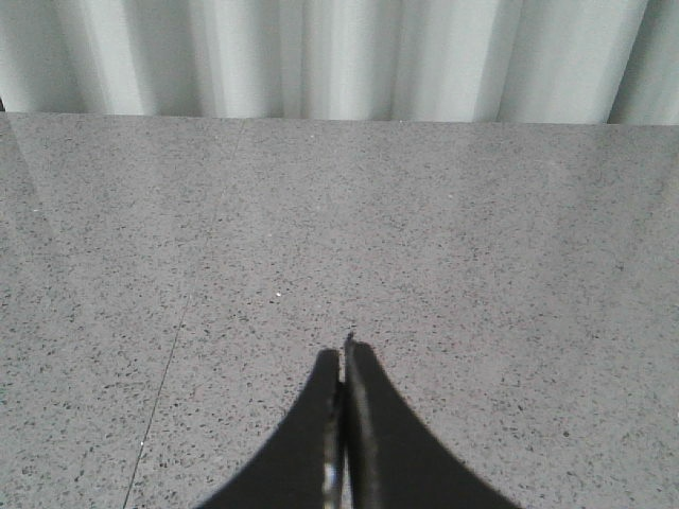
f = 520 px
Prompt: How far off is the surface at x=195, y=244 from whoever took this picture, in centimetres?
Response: 42.8 centimetres from the camera.

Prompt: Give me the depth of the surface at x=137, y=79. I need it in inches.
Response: Somewhere near 23.1 inches.

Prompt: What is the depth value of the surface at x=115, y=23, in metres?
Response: 0.553 metres.

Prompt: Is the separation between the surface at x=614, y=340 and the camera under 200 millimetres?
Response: nope

